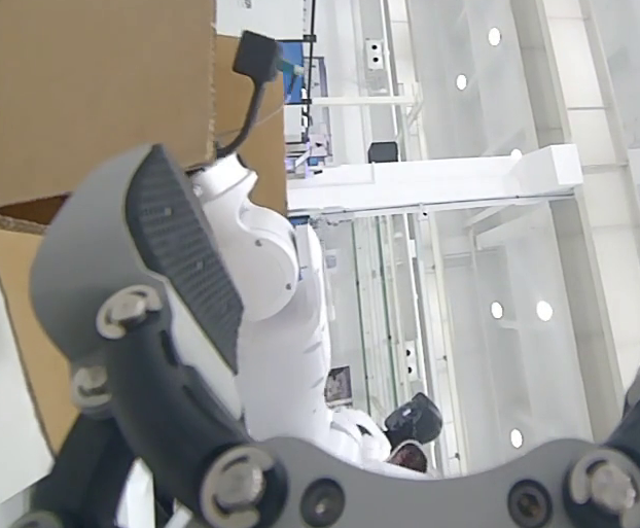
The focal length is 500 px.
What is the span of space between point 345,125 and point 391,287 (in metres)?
2.38

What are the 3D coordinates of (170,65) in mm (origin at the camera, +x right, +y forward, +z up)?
(-50, 165, 65)

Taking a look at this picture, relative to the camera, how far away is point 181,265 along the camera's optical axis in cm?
9.8

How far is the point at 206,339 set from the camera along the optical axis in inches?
3.69

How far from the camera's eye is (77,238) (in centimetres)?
9.0

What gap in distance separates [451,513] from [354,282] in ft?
23.91

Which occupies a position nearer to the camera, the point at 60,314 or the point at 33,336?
the point at 60,314

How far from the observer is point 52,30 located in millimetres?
196

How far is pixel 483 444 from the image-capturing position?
6.42m

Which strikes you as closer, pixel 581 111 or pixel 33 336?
pixel 33 336

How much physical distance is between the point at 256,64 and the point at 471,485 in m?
0.37

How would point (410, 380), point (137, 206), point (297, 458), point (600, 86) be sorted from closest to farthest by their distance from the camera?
1. point (297, 458)
2. point (137, 206)
3. point (600, 86)
4. point (410, 380)

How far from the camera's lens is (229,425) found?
0.08m

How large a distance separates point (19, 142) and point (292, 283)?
256 millimetres

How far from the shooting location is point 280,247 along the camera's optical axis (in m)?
0.43

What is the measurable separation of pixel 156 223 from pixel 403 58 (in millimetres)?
7078

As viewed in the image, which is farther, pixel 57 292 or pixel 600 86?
pixel 600 86

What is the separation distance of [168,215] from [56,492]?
46 millimetres

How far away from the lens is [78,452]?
0.294 ft

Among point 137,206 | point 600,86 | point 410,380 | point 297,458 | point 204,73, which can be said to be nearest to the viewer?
point 297,458

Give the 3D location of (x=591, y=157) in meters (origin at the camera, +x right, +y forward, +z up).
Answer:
(2.714, 4.493, 1.012)

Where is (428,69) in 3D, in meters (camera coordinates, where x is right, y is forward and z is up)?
(1.460, 6.404, 2.672)

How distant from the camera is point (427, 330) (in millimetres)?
6735
